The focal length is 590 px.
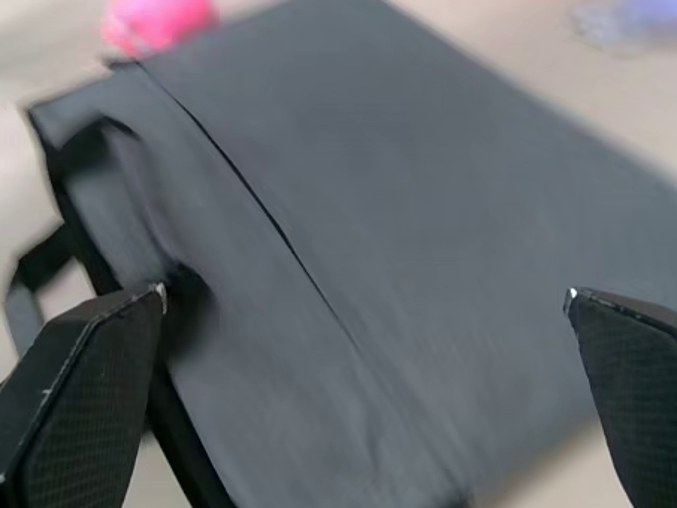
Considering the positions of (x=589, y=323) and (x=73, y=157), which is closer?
(x=589, y=323)

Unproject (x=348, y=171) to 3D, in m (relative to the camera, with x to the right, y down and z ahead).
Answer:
(0.005, -0.043, 0.312)

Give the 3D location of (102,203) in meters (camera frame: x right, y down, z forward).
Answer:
(-0.129, -0.027, 0.316)

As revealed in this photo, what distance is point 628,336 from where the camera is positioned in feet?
0.28

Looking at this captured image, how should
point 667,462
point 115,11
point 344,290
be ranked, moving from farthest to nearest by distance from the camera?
point 115,11 > point 344,290 > point 667,462

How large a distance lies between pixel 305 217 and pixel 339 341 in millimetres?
75

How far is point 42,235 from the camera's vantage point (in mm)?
342

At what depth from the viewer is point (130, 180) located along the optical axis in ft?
1.06

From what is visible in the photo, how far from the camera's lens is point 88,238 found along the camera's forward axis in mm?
306

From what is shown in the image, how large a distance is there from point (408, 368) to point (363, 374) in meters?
0.02

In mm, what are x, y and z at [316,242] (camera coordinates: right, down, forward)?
(-11, -5, 281)

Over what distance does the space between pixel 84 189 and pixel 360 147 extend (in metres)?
0.16

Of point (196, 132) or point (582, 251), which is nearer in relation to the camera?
point (582, 251)

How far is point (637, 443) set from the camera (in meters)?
0.08

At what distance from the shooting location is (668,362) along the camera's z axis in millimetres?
76

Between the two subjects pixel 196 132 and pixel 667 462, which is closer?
pixel 667 462

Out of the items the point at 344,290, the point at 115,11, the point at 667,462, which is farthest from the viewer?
the point at 115,11

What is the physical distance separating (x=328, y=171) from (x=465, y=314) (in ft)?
0.37

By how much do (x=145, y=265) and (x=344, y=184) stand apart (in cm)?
10.8

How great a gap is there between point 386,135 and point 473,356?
144 millimetres

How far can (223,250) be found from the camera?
0.933 ft

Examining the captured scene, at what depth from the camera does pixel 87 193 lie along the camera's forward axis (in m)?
0.32

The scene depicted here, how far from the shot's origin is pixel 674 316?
3.24 inches
